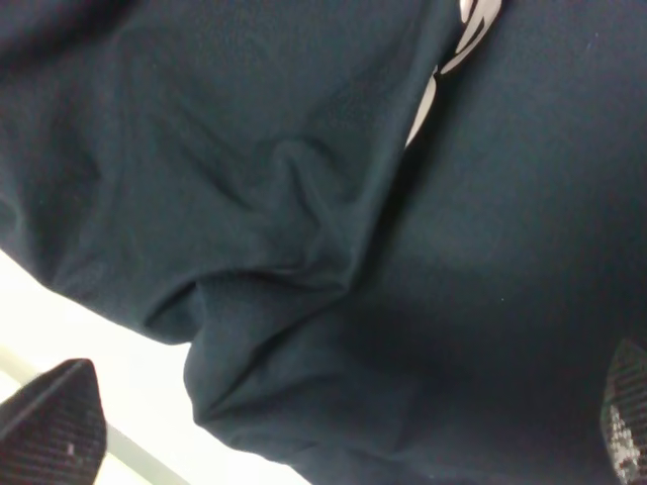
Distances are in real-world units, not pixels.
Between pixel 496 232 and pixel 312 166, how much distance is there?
67 millimetres

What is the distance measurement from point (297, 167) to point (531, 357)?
10.1 centimetres

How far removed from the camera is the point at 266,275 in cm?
20.9

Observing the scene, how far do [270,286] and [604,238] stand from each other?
0.371ft

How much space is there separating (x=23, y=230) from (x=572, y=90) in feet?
0.650

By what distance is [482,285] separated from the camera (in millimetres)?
208

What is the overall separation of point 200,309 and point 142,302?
0.067 ft

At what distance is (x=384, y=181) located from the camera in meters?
0.211

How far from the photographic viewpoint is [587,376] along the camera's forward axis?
0.663 feet

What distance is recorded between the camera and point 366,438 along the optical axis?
0.201 meters

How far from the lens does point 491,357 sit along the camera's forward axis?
0.205 m

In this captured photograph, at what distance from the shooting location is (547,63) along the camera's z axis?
21.7 centimetres

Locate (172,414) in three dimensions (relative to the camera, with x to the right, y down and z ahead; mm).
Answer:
(-50, 59, 207)

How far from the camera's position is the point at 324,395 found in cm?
20.4

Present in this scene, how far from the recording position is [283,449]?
205 millimetres

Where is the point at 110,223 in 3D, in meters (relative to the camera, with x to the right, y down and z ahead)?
(-0.075, -0.005, 0.219)

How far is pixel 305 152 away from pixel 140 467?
12.0 cm

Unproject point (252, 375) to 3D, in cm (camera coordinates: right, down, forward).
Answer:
(-2.3, 4.6, 20.6)
